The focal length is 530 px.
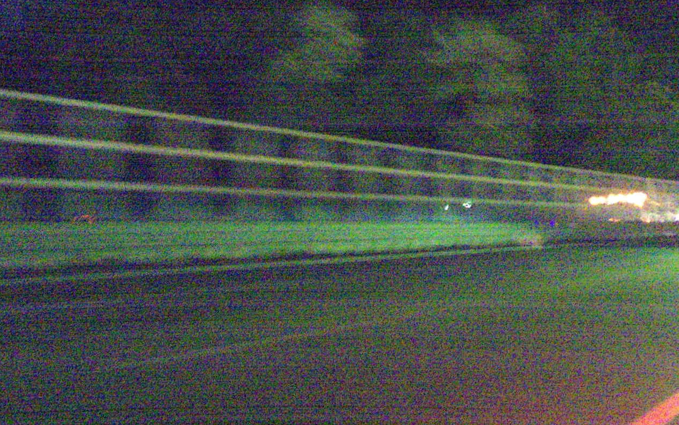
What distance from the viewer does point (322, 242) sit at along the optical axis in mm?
17037

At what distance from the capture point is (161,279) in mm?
11526

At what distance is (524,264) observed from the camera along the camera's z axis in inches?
644

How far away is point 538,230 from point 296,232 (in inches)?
577

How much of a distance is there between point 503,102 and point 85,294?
35.9 m

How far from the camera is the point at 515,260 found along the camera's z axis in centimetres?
1783

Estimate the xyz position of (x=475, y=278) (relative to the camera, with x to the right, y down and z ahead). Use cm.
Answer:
(314, 147, 1259)

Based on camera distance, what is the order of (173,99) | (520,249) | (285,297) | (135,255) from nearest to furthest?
(285,297), (135,255), (520,249), (173,99)

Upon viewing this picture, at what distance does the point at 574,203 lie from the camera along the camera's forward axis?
30.9 metres

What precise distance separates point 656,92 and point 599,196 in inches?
1234

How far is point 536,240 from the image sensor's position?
91.4 feet

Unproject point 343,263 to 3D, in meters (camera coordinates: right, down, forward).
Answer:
(0.10, 1.44, 15.80)

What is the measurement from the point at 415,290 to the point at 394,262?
18.2 feet

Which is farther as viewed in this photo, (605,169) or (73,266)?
(605,169)

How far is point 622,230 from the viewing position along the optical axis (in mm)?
32723

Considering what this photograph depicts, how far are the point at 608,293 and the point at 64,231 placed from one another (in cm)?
1145

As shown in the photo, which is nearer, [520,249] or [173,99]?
[520,249]

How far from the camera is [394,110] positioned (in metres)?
34.5

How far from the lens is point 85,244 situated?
39.4ft

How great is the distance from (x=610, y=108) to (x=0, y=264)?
44.1 m

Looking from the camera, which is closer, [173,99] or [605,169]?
[173,99]

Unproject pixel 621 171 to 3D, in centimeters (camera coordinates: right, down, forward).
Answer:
(2120, -298, 4153)

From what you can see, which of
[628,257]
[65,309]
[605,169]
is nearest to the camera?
[65,309]
